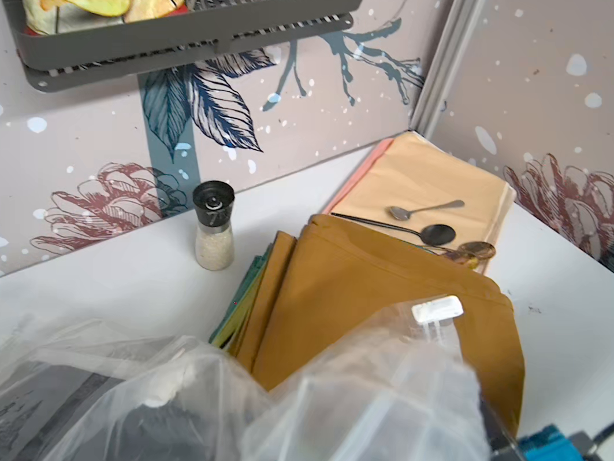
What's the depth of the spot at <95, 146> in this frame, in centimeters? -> 55.8 centimeters, roughly.
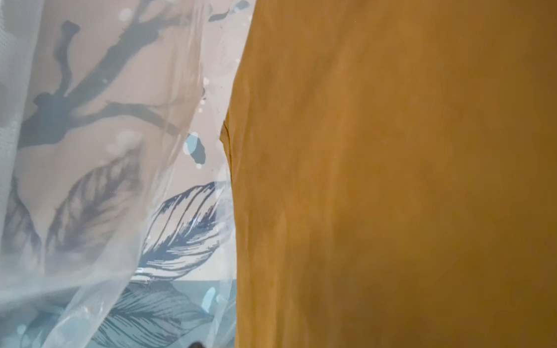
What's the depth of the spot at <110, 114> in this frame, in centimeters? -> 44.9 centimeters, roughly.
